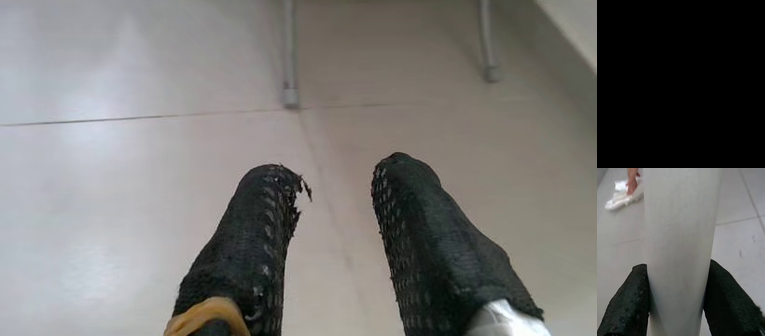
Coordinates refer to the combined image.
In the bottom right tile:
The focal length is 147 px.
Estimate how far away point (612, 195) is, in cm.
84.1
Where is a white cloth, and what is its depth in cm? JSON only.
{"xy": [621, 199], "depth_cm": 76.7}
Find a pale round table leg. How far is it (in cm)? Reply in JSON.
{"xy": [681, 222], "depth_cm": 5.9}
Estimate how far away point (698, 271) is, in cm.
6.6
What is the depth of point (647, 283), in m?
0.074
